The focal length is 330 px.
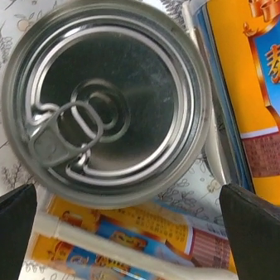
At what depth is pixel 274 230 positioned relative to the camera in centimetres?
9.7

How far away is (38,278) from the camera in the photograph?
244mm

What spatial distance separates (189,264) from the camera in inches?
7.36

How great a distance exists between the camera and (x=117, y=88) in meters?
0.136

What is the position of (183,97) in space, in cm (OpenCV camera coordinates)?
(1.8, -1.8, 13.8)

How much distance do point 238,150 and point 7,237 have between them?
15.0cm

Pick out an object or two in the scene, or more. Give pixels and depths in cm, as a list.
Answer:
- orange can [277, 90]: 18.8 cm
- silver-topped can [104, 99]: 13.6 cm

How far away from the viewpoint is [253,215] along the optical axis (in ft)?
0.369

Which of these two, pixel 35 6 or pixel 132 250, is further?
pixel 35 6

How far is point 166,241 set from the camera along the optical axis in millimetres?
189

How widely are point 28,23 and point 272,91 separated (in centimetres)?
17.1

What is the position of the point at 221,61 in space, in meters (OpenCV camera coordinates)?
(0.049, -0.047, 0.199)

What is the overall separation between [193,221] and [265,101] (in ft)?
0.287

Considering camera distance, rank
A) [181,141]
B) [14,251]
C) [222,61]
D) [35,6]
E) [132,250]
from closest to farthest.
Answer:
[14,251] → [181,141] → [132,250] → [222,61] → [35,6]

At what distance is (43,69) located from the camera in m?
0.131

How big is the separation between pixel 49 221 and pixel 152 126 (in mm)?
81

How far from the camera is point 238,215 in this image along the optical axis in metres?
0.128

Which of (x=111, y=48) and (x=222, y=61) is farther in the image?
(x=222, y=61)
